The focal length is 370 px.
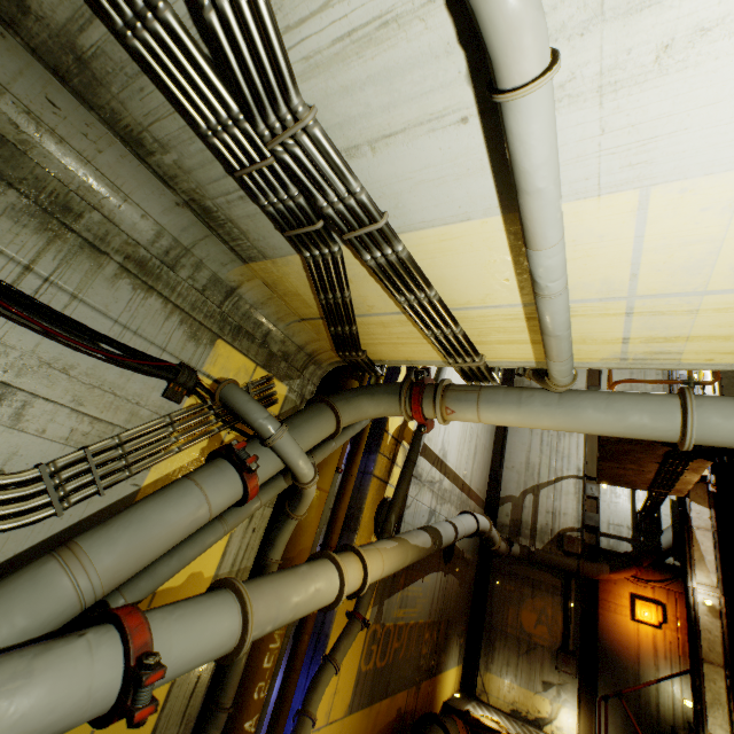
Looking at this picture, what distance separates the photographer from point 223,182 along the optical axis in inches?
120

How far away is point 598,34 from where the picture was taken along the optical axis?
1647 mm

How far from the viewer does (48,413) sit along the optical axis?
2938 millimetres

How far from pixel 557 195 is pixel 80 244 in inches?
144

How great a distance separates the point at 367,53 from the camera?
1.95m

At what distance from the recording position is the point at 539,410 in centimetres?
424

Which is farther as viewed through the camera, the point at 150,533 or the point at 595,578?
the point at 595,578

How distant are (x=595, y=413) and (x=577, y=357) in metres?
0.65

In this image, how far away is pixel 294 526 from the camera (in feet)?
15.8

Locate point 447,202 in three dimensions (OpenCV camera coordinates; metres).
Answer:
(0.58, -1.18, 2.63)

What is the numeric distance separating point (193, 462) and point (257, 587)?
1460 mm

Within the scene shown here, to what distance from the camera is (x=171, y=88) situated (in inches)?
91.4

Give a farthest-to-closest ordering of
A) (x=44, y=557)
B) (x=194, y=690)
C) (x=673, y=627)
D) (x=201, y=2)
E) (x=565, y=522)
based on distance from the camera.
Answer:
(x=565, y=522) > (x=673, y=627) > (x=194, y=690) > (x=44, y=557) > (x=201, y=2)

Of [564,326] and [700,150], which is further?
[564,326]

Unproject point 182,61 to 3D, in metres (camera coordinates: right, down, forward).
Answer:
(-1.08, -1.79, 2.15)

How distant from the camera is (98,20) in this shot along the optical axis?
7.14 feet

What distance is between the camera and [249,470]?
11.7 ft

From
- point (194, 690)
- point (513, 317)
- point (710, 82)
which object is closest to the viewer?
point (710, 82)

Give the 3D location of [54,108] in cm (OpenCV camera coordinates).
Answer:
(-236, -195, 277)

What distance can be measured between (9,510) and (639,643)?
15.6 meters

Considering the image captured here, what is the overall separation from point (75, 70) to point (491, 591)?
644 inches

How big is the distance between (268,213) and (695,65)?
270cm

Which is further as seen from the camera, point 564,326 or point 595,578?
point 595,578
